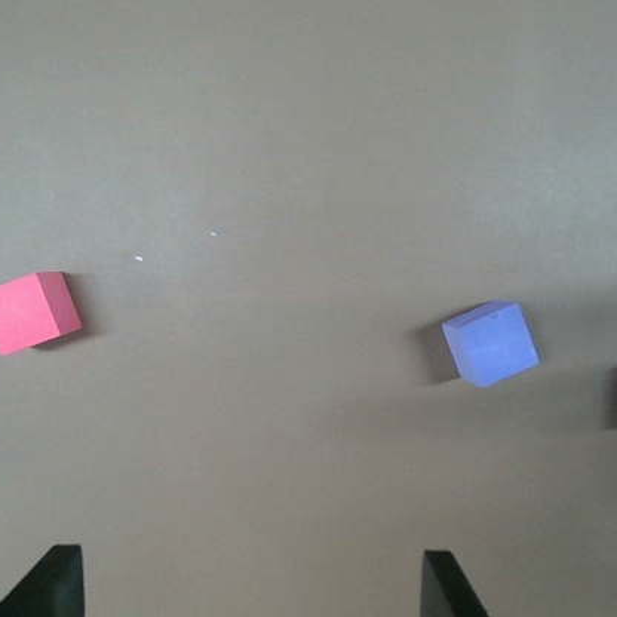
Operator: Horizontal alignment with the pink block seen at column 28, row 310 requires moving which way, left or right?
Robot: Relative to the end effector, the pink block seen at column 28, row 310 falls on the left.
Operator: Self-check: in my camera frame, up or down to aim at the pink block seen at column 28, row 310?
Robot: To face the pink block seen at column 28, row 310 head-on, the arm should shift in its camera frame up.
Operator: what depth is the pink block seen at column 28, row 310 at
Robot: In this image, the depth of the pink block seen at column 28, row 310 is roughly 51.3 centimetres.
